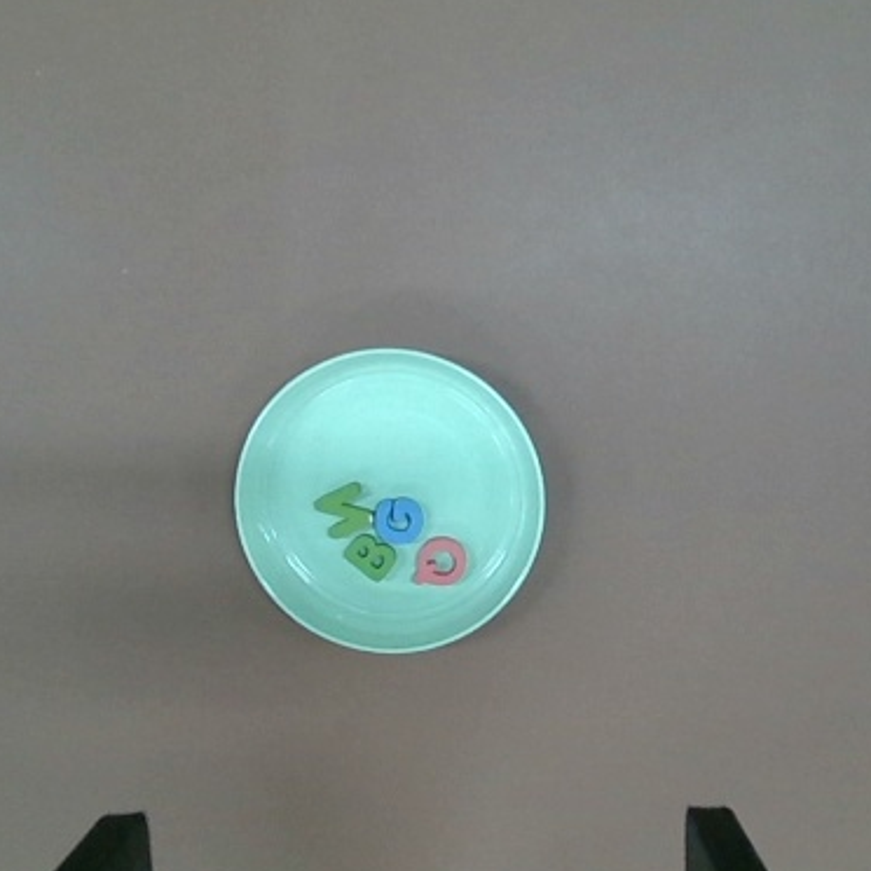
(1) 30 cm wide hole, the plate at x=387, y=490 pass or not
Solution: Yes
